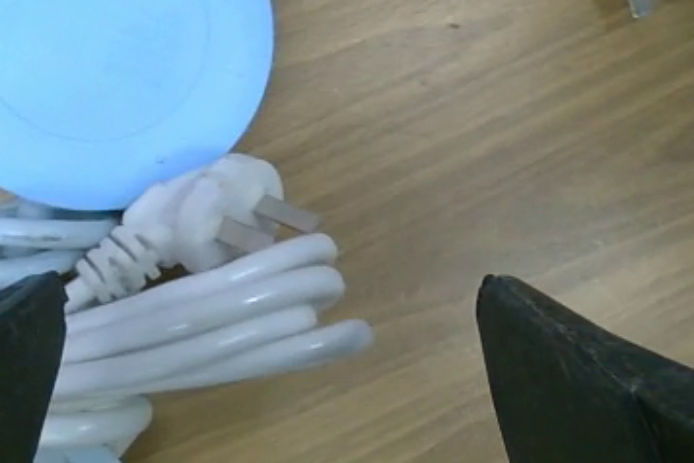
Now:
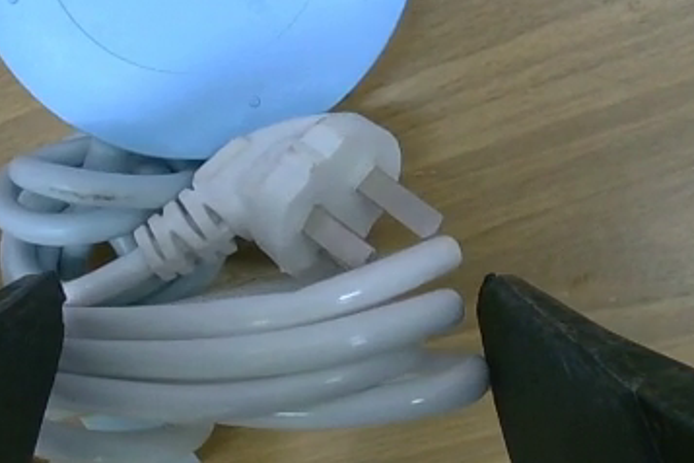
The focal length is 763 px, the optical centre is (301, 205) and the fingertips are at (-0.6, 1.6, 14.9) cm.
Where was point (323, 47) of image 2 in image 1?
[209, 116]
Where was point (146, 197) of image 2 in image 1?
[82, 238]
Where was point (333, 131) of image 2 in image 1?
[232, 160]
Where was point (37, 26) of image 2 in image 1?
out of view
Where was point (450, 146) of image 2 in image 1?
[305, 194]
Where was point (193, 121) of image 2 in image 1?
[112, 177]
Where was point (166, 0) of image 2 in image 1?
[83, 85]
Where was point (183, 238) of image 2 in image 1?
[119, 263]
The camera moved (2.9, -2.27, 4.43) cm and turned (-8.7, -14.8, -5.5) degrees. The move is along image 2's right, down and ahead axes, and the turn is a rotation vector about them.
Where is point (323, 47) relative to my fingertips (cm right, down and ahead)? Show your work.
Match in image 1: (209, 116)
Lens distortion: small
Without the rotation = (209, 116) rotated by (8.7, 14.8, 5.5) degrees = (423, -5)
Parallax in x = 423 - 323 = 100 px
Pixels from centre = 423 - 301 = 122 px
Depth = (focal length * move right - pixels from centre * move ahead) / parallax = (763 * 2.9 - 122 * 4.43) / 100 = (2212.7 - 540.46) / 100 = 1672.24 / 100 = 16.7 cm
Right of the camera = (x - centre x) * depth / focal length = (323 - 301) * 16.7 / 763 = 0.5 cm
Down from the camera = (y - centre y) * depth / focal length = (47 - 205) * 16.7 / 763 = -3.5 cm
Offset = (right, down, depth) - fingertips = (0.5, -3.5, 16.7) - (-0.6, 1.6, 14.9) = (1.1, -5.1, 1.8) cm
Is that point where the fingertips would close? no
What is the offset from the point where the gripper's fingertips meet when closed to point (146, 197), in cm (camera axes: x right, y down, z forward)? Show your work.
Match in image 1: (82, 238)
Lens distortion: small
Without the rotation = (82, 238) rotated by (8.7, 14.8, 5.5) degrees = (288, 111)
Parallax in x = 288 - 146 = 142 px
Pixels from centre = 288 - 301 = -13 px
Depth = (focal length * move right - pixels from centre * move ahead) / parallax = (763 * 2.9 - (-13) * 4.43) / 142 = (2212.7 - (-57.59)) / 142 = 2270.29 / 142 = 16.0 cm
Right of the camera = (x - centre x) * depth / focal length = (146 - 301) * 16.0 / 763 = -3.3 cm
Down from the camera = (y - centre y) * depth / focal length = (197 - 205) * 16.0 / 763 = -0.2 cm
Offset = (right, down, depth) - fingertips = (-3.3, -0.2, 16.0) - (-0.6, 1.6, 14.9) = (-2.7, -1.8, 1.1) cm
Is that point where the fingertips would close? no
